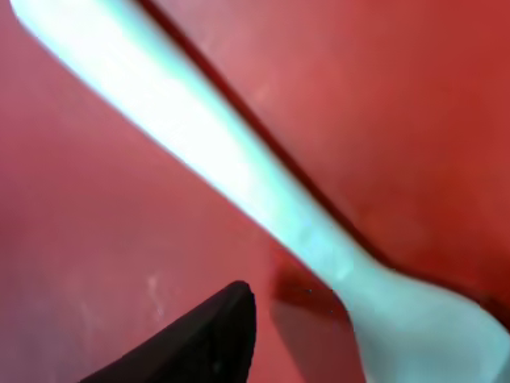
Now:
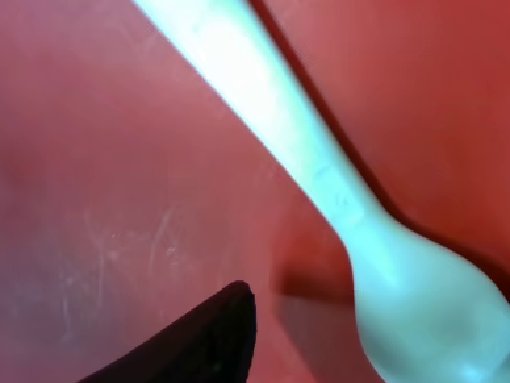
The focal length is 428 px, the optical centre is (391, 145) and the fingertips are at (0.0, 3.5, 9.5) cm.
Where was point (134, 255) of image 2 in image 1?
[122, 317]
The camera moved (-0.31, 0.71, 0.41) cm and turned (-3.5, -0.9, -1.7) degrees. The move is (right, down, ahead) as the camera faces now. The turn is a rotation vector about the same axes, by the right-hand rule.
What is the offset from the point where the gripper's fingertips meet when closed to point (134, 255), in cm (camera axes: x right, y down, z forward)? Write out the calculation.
Match in image 1: (122, 317)
Lens distortion: small
With the camera's turn undone = (122, 317) rotated by (3.5, 0.9, 1.7) degrees = (132, 278)
Parallax in y = 278 − 255 = 23 px
Pixels from centre = 278 − 145 = 133 px
Depth = (focal length × move down − pixels from centre × move ahead) / parallax = (428 × 0.71 − 133 × 0.41) / 23 = (303.88 − 54.53) / 23 = 249.35 / 23 = 10.8 cm
Right of the camera = (x − centre x) × depth / focal length = (134 − 391) × 10.8 / 428 = -6.5 cm
Down from the camera = (y − centre y) × depth / focal length = (255 − 145) × 10.8 / 428 = 2.8 cm
From the fingertips = (right, down, depth) − fingertips = (-6.5, 2.8, 10.8) − (0.0, 3.5, 9.5) = (-6.5, -0.7, 1.3) cm
Between the fingers? no
